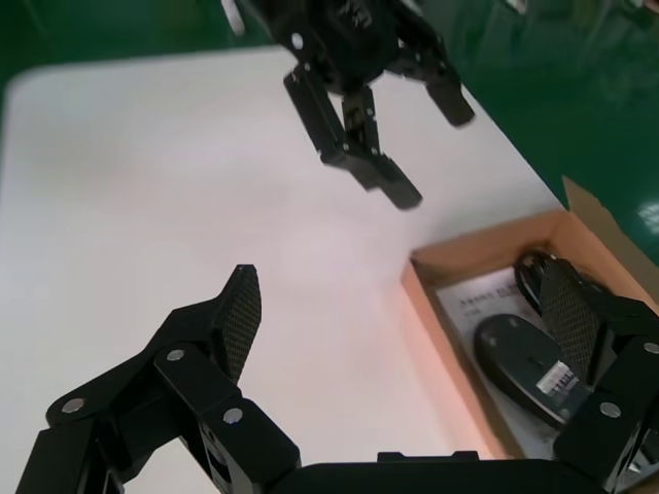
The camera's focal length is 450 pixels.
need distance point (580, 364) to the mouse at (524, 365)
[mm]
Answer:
270 mm.
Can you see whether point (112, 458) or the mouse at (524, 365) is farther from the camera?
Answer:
The mouse at (524, 365).
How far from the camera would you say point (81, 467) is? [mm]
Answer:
78 mm.
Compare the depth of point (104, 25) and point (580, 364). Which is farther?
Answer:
Point (104, 25).
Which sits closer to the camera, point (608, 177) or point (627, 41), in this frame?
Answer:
Point (608, 177).
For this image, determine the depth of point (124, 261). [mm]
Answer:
428 mm.
